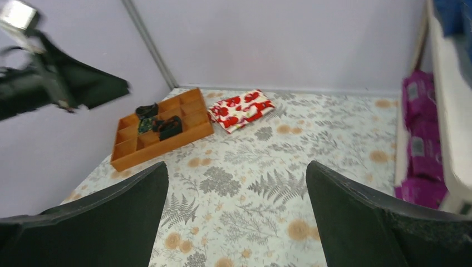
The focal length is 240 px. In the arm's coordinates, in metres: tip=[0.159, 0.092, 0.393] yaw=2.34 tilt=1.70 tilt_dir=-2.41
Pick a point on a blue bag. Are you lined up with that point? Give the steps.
Blue bag: pixel (448, 11)
Going straight down, the gripper lands: below the image
Error right in the image ~ 0.235 m
Error up in the image ~ 0.190 m
Image right, in the arm's axes = (cos(yaw), sin(yaw)) = (cos(2.34), sin(2.34)) = (-0.696, 0.718)
Image up, in the arm's axes = (-sin(yaw), cos(yaw)) = (-0.718, -0.696)
Move = error right * image right + error up * image up = 0.235 * (-0.696, 0.718) + 0.190 * (-0.718, -0.696) = (-0.300, 0.036) m
Target = tip + move = (0.159, 0.092) + (-0.300, 0.036) = (-0.141, 0.128) m
Length of the move = sqrt((-0.300)**2 + 0.036**2) = 0.302 m
Lined up (within 0.02 m)? 0.302 >= 0.02, so no
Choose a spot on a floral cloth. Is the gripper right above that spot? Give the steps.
Floral cloth: pixel (238, 222)
Going straight down, the gripper lands: below the image
Error right in the image ~ -0.116 m
Error up in the image ~ 0.176 m
Image right, in the arm's axes = (cos(yaw), sin(yaw)) = (cos(2.34), sin(2.34)) = (-0.696, 0.718)
Image up, in the arm's axes = (-sin(yaw), cos(yaw)) = (-0.718, -0.696)
Move = error right * image right + error up * image up = -0.116 * (-0.696, 0.718) + 0.176 * (-0.718, -0.696) = (-0.046, -0.206) m
Target = tip + move = (0.159, 0.092) + (-0.046, -0.206) = (0.113, -0.114) m
Length of the move = sqrt((-0.046)**2 + (-0.206)**2) = 0.211 m
Lined up (within 0.02 m)? 0.211 >= 0.02, so no
